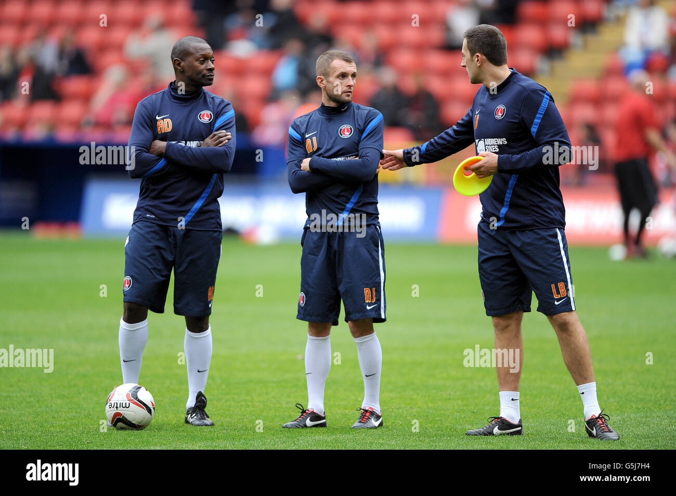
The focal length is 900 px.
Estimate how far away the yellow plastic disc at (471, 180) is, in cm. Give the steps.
Edge pixels: (472, 156), (472, 196)
Real size ≈ 25.4 cm
Apparent size = 196 − 156 = 40 px
Distance from the camera = focal length × real size / apparent size = 900 × 25.4 / 40 = 571.5 cm
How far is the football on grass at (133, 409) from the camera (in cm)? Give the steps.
Edge pixels: (105, 406), (154, 406)
Real size ≈ 31.6 cm
Apparent size = 154 − 105 = 49 px
Distance from the camera = focal length × real size / apparent size = 900 × 31.6 / 49 = 580.4 cm
